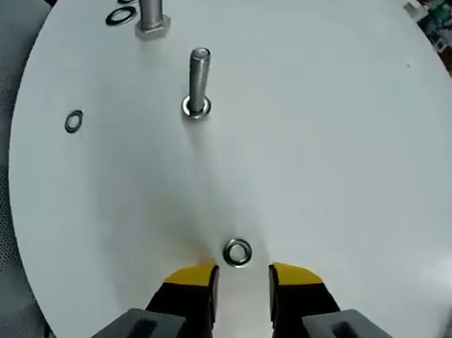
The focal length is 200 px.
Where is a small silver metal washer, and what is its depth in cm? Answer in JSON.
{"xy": [237, 253], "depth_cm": 12.9}
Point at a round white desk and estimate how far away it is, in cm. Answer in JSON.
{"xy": [345, 137], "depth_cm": 16.4}
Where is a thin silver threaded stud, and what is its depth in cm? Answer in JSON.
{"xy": [197, 83], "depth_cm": 10.1}
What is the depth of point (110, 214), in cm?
11.7
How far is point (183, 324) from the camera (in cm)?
5.2
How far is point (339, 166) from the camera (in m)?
0.157
